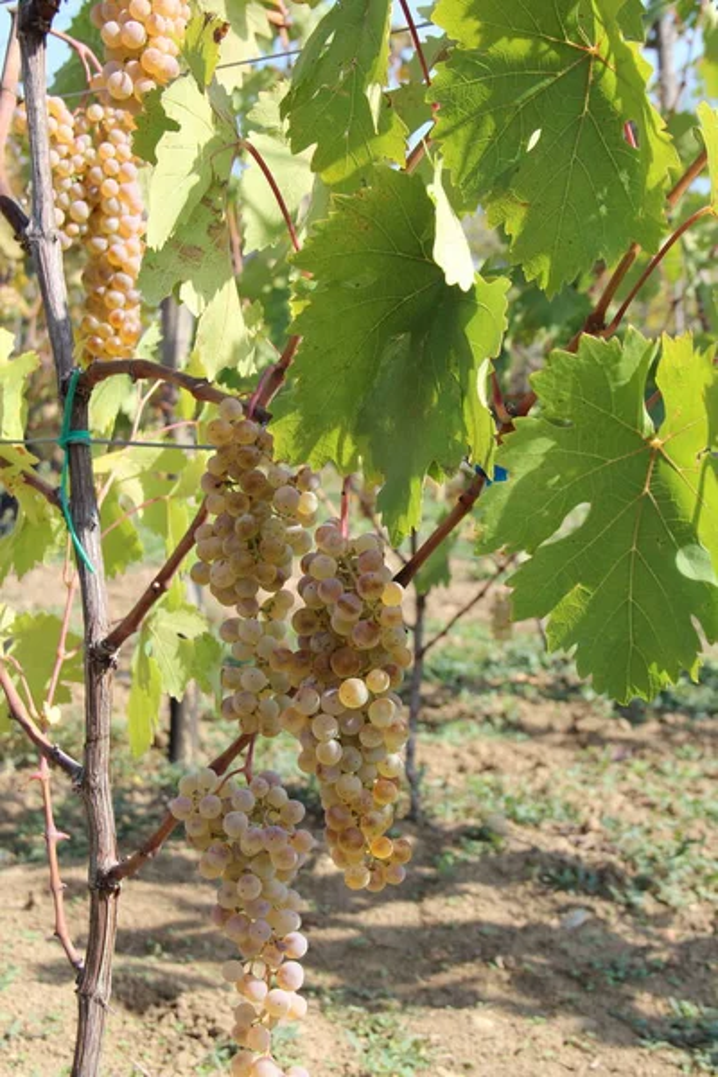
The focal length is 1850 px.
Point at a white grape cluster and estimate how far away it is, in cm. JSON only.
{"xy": [352, 702], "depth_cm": 85.5}
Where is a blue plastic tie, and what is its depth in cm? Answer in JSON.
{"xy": [65, 474], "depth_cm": 103.9}
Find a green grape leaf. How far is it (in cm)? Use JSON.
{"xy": [390, 349], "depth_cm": 89.5}
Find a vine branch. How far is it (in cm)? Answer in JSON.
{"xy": [151, 591], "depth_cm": 105.3}
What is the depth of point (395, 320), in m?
0.887
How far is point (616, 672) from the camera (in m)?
0.905
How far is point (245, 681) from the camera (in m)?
0.891
